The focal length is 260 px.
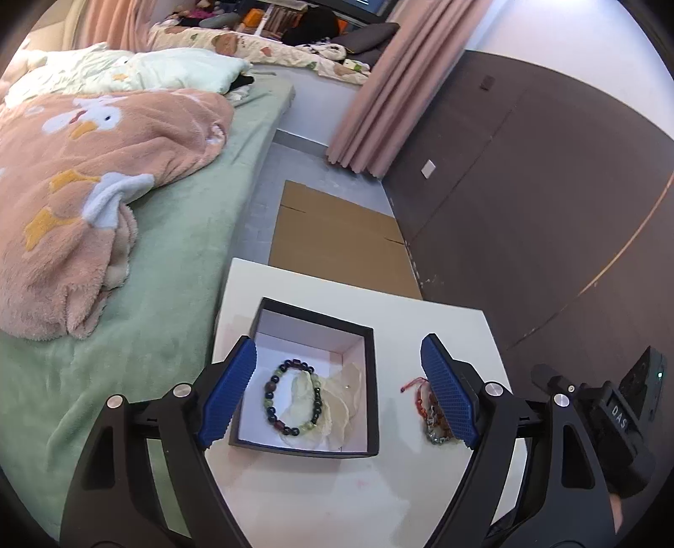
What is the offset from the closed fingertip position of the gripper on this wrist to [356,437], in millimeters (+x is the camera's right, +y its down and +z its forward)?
(16, 104, 53)

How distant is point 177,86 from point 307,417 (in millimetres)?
750

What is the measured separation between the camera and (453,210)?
1.075 meters

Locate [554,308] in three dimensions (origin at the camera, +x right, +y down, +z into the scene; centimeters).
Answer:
(63.8, 11.2, 55.4)

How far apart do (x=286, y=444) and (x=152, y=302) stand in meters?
0.185

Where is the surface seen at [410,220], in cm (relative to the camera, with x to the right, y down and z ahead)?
(40.6, -27.9, 138.7)

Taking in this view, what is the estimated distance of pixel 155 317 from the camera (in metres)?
0.202

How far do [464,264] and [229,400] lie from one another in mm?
1035

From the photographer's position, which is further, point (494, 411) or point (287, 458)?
point (287, 458)

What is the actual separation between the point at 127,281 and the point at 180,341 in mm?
91

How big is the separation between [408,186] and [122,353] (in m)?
1.549

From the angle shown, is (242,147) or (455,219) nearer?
(242,147)

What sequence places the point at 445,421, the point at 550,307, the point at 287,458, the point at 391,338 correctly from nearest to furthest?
the point at 287,458 → the point at 445,421 → the point at 391,338 → the point at 550,307

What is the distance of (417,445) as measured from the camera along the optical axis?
0.751 ft

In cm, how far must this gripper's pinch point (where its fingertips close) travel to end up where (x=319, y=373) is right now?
13.3

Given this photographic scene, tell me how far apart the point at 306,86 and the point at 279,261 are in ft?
3.789

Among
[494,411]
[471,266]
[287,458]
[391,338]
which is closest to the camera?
[494,411]

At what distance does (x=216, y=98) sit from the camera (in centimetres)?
43.1

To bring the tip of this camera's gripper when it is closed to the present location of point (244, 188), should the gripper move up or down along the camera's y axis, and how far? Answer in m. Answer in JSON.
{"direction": "up", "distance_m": 0.176}

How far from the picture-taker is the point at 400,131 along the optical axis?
56.56 inches

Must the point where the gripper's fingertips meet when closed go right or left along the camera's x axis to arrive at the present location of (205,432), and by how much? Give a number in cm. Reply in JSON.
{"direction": "left", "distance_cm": 3.9}

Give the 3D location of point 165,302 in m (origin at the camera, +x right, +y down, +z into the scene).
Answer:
(-0.172, 0.032, 0.217)

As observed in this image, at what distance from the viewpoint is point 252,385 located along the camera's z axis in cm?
20.5

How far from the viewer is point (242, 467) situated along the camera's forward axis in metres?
0.154

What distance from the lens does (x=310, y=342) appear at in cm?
25.0

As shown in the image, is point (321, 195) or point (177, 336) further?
point (321, 195)

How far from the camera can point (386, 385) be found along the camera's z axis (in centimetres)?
26.7
